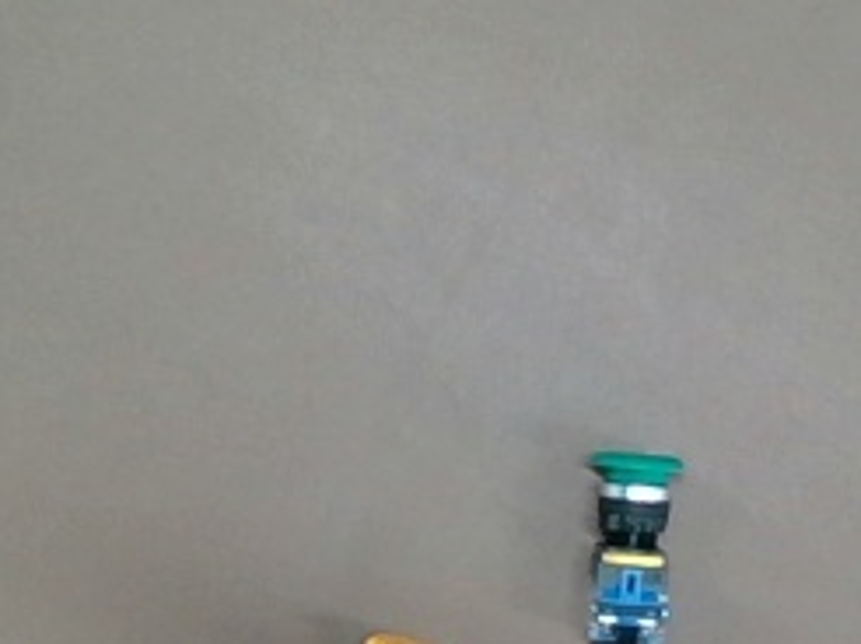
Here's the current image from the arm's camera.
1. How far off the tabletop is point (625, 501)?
Its height is 2.6 cm.
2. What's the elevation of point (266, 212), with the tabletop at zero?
It's 0.0 cm up.
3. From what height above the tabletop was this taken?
The camera is at 57.4 cm.
